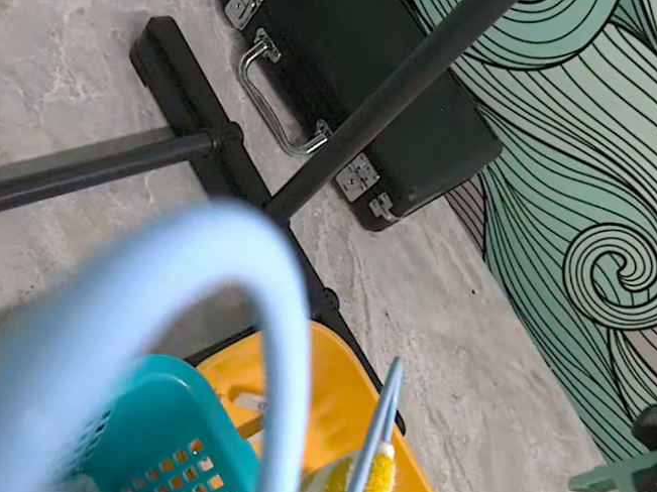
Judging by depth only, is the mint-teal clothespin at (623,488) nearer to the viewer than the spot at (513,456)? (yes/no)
Yes

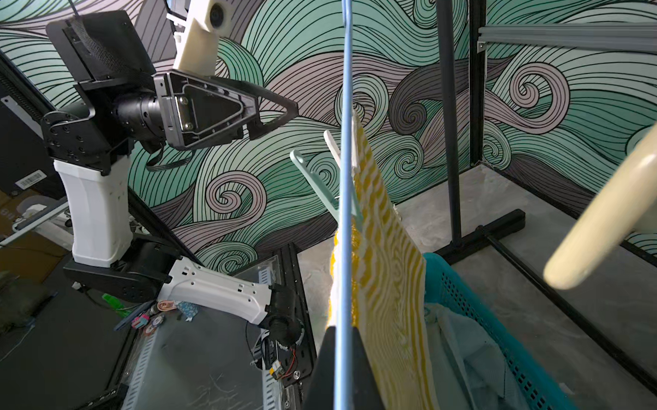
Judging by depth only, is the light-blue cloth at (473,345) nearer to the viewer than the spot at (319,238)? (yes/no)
Yes

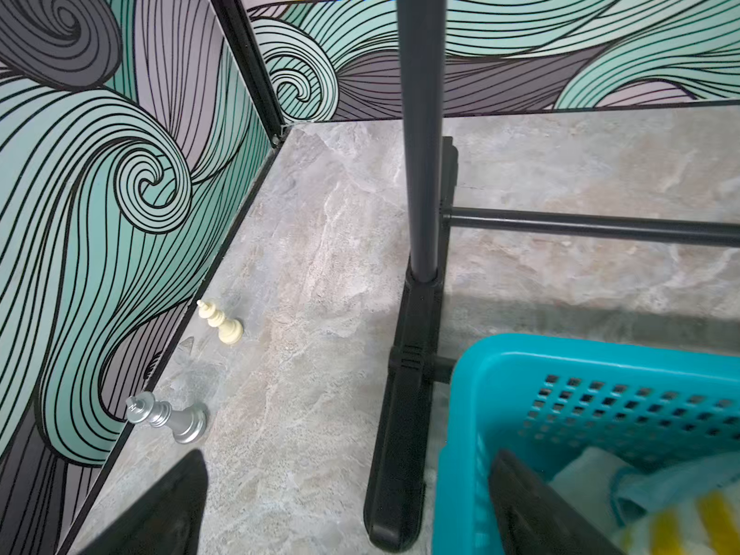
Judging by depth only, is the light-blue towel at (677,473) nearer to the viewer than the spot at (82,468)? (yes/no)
Yes

